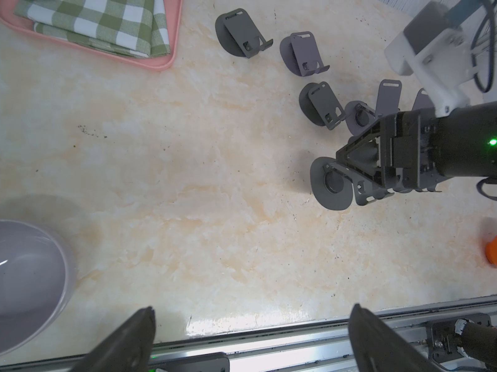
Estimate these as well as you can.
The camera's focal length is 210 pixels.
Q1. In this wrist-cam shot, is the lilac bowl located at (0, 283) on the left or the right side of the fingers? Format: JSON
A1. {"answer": "left"}

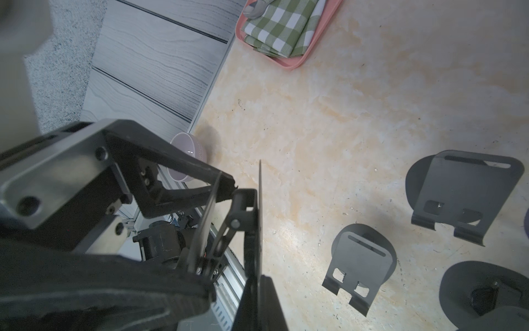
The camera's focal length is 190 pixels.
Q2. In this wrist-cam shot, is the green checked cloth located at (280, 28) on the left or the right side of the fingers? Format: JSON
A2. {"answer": "right"}

